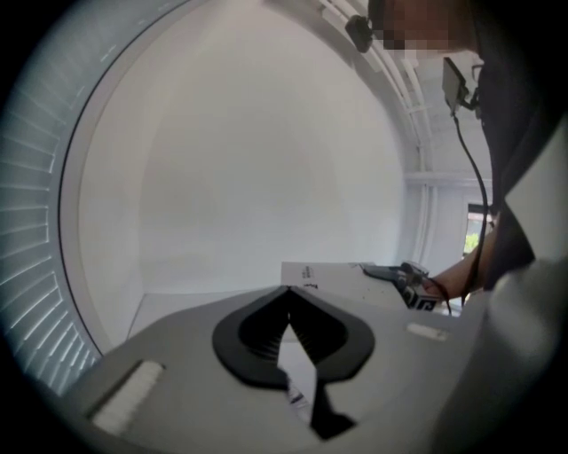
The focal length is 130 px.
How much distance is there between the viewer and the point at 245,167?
42.8 centimetres

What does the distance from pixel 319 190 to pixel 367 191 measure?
522 millimetres

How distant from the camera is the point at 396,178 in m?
1.216

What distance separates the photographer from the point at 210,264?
0.414 m

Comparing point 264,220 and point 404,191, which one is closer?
point 264,220

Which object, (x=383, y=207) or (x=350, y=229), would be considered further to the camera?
(x=383, y=207)

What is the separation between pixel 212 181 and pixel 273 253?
35.2cm

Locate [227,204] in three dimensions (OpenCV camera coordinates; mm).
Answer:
(-195, -69, 418)

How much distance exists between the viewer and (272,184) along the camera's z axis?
0.490 metres

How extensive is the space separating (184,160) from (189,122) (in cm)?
12.6

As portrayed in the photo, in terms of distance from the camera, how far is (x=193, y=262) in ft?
1.246

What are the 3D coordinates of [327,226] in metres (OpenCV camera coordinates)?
(0.220, 0.007, 0.693)

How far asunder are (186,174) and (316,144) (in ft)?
1.813

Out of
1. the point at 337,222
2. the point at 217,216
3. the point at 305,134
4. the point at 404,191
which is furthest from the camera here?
the point at 404,191

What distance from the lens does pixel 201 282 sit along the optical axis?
1.314 ft

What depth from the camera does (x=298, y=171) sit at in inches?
21.40

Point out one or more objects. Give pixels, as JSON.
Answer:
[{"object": "white book", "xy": [333, 277]}]

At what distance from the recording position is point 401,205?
1.397 metres
